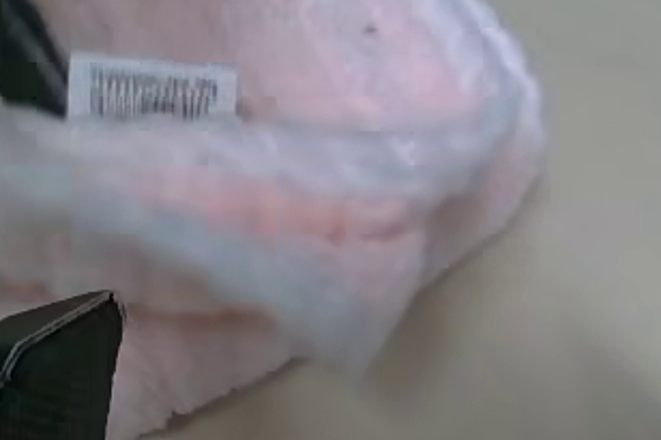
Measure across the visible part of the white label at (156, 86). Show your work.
Physical size ~ 2.5 cm
Edge pixels: (69, 86), (237, 86)
Apparent size = 237 - 69 = 168 px
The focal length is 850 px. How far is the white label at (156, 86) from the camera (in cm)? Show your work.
Distance from the camera = focal length * physical size / apparent size = 850 * 2.5 / 168 = 12.6 cm
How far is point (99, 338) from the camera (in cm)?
9.3
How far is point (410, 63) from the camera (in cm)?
14.0
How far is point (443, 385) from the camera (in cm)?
15.9
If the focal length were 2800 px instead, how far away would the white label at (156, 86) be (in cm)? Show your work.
Distance from the camera = focal length * physical size / apparent size = 2800 * 2.5 / 168 = 41.7 cm
